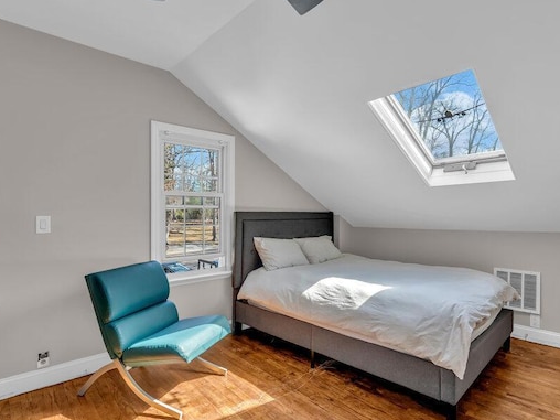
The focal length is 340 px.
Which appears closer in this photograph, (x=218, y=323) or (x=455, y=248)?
(x=218, y=323)

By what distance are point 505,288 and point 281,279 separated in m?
1.93

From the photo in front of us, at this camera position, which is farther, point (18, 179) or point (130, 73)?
point (130, 73)

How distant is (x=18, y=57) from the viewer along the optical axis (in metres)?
2.46

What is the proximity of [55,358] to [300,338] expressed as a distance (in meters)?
1.84

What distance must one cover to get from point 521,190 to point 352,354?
189 cm

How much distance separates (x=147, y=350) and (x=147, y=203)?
1.32 m

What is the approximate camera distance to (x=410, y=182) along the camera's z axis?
124 inches

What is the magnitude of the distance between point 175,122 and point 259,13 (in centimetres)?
135

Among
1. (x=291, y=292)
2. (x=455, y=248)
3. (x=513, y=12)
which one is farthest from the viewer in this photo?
(x=455, y=248)

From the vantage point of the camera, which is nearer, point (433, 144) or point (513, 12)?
point (513, 12)

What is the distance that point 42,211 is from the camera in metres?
2.51

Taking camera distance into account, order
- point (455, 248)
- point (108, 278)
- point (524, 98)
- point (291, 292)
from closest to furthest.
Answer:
point (524, 98) → point (108, 278) → point (291, 292) → point (455, 248)

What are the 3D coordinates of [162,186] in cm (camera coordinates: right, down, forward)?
(-105, -20, 311)

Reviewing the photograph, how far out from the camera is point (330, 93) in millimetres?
2603

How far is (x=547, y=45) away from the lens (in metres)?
1.67

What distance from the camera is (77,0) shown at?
7.22 feet

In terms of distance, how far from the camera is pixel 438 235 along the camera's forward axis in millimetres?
3753

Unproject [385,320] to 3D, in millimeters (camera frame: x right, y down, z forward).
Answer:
(715, 747, 2225)

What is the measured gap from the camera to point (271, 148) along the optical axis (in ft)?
12.0

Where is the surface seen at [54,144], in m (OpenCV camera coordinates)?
(-1.63, -0.47, 2.57)

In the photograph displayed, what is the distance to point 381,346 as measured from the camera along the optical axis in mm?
2272

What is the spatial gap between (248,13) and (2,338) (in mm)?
2714
